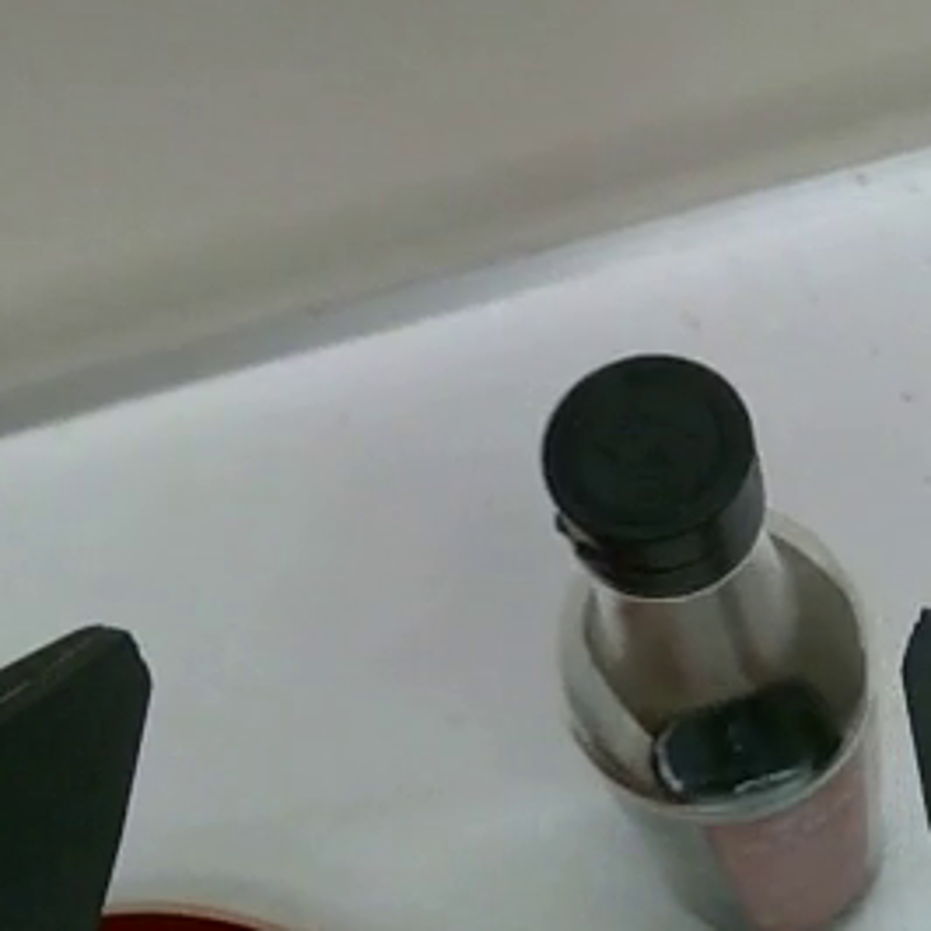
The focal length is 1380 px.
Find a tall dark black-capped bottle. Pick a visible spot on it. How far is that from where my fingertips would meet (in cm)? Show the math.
Where the fingertips would meet: pixel (519, 653), depth ≈ 14.9 cm
Tall dark black-capped bottle: pixel (719, 673), depth ≈ 23.6 cm
Forward = object depth - fingertip depth = 23.6 - 14.9 = 8.7 cm
Right of the fingertips ≈ 3.1 cm
Down from the fingertips ≈ 1.5 cm
Total distance = sqrt(forward^2 + right^2 + down^2) = sqrt(8.7^2 + 3.1^2 + 1.5^2) = 9.4 cm
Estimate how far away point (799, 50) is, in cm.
48.0
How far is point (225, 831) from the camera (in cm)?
45.0
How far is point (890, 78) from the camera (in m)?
0.50
